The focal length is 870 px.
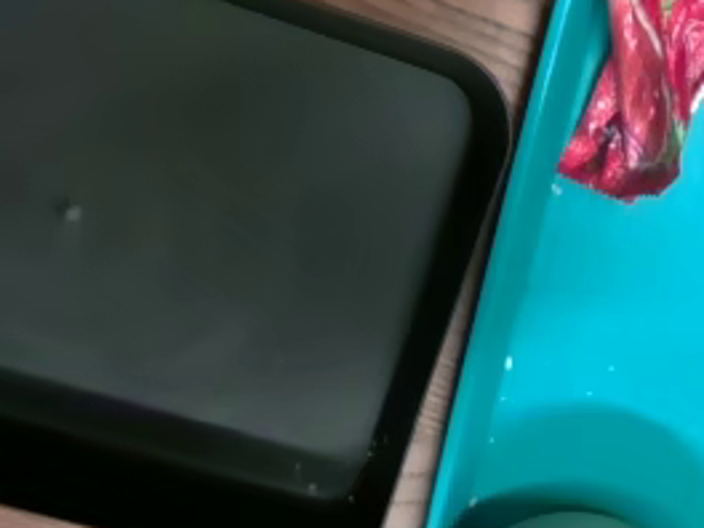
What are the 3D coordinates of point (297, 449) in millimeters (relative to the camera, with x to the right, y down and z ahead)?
(-20, 71, 335)

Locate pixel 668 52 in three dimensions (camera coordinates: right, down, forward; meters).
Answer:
(0.098, -0.066, 0.259)

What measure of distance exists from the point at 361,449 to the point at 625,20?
0.182m

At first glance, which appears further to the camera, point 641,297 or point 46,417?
point 46,417

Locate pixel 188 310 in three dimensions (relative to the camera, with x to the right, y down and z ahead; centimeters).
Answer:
(-5.7, 1.7, 32.5)

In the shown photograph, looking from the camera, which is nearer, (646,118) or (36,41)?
(646,118)

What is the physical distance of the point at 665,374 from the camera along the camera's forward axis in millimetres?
312

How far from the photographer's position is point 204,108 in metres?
0.306

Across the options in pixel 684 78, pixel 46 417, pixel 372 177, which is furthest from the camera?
pixel 46 417

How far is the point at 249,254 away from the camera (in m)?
0.317

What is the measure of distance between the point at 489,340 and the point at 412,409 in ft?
0.127

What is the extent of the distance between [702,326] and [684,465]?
0.058 meters

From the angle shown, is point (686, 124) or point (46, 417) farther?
point (46, 417)

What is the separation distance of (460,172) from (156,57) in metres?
0.107

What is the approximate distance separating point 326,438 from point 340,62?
138 mm

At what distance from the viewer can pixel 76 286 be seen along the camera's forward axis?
32.7 centimetres

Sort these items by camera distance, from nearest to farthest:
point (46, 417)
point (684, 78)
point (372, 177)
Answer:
1. point (684, 78)
2. point (372, 177)
3. point (46, 417)

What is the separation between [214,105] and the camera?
12.01 inches

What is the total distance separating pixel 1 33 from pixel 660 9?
21.1cm

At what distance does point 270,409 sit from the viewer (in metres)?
0.332

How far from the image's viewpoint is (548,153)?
292mm

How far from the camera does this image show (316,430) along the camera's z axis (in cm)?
33.3

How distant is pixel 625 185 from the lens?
283 millimetres
